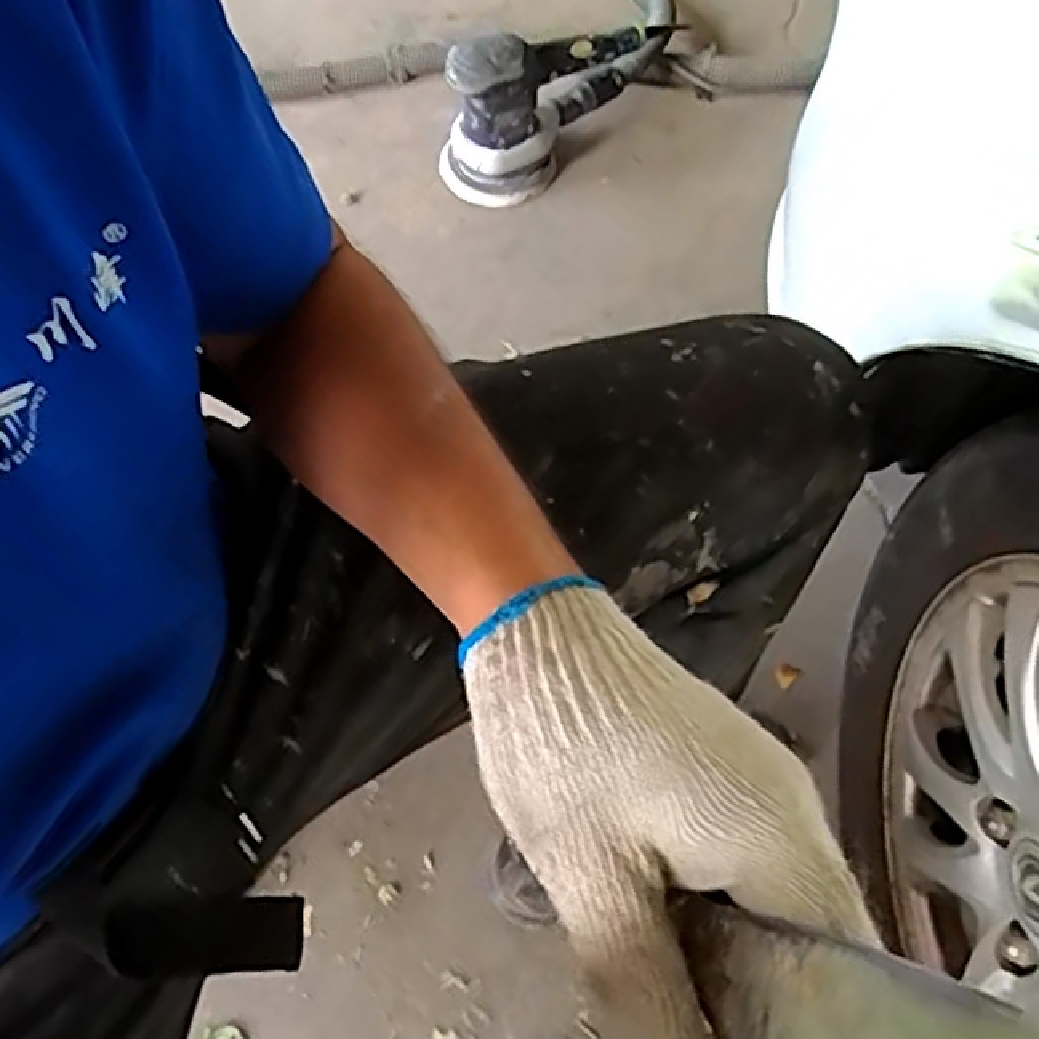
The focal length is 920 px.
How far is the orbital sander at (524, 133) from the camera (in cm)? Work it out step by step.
Edges: (455, 43), (666, 43)
True size ≈ 25.8 cm
Size in the image = 666 - 455 = 211 px
Depth = focal length * true size / size in the image = 920 * 25.8 / 211 = 112.5 cm
